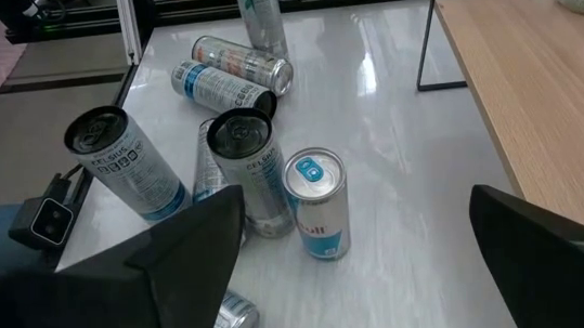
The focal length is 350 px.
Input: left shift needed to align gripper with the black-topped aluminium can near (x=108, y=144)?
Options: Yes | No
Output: Yes
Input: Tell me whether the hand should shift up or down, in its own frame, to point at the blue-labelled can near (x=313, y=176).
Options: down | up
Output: down
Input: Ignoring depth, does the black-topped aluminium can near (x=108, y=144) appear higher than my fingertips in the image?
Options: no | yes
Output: yes
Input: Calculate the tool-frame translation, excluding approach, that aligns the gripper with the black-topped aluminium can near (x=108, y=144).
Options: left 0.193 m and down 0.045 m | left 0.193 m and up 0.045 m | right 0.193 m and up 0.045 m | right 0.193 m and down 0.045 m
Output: left 0.193 m and down 0.045 m
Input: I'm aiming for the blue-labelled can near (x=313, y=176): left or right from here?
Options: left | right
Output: left
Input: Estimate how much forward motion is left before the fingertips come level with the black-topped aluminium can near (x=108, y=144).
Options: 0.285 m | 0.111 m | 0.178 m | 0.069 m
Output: 0.178 m
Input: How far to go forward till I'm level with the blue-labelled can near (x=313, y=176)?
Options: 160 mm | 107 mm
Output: 160 mm
